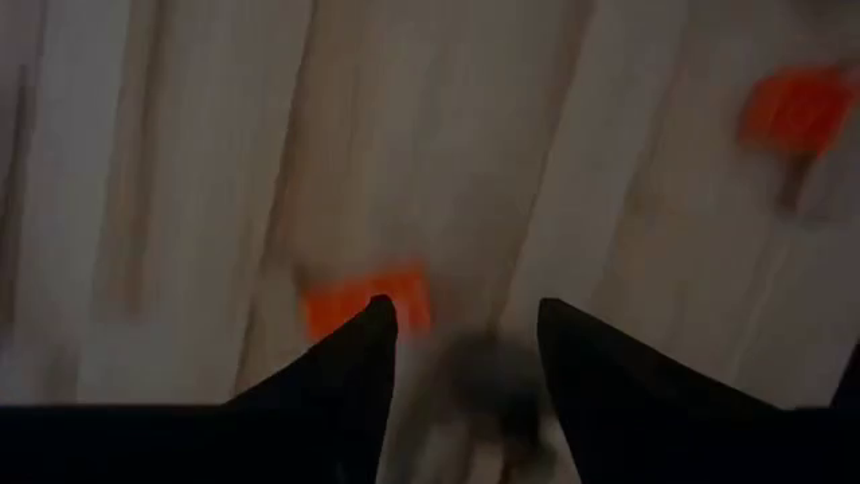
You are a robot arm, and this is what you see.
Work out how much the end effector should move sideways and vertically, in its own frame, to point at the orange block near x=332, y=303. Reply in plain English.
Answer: It's 6.3 centimeters left and 5.0 centimeters down.
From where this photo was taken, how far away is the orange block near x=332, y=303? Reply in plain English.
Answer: Somewhere near 22.6 centimeters.
